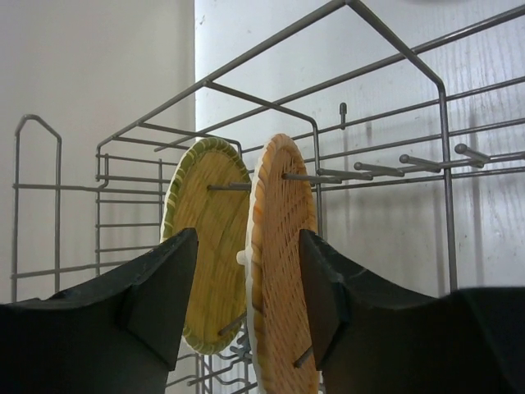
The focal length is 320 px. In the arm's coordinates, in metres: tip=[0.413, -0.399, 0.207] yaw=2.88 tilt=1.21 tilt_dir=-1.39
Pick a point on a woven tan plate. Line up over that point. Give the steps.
Woven tan plate: pixel (217, 213)
Spot straight below the gripper: (416, 237)
Error right in the picture ≈ -0.115 m
Error up in the picture ≈ 0.021 m
Picture right, in the arm's axes = (cos(yaw), sin(yaw)) = (cos(2.88), sin(2.88)) = (-0.966, 0.259)
Picture up, in the arm's axes = (-sin(yaw), cos(yaw)) = (-0.259, -0.966)
Move = error right * picture right + error up * picture up = -0.115 * (-0.966, 0.259) + 0.021 * (-0.259, -0.966) = (0.106, -0.050) m
Target = tip + move = (0.413, -0.399) + (0.106, -0.050) = (0.519, -0.449) m
Length of the move = sqrt(0.106^2 + (-0.050)^2) = 0.117 m
Lined up before moving (within 0.02 m)? 0.117 >= 0.02, so no
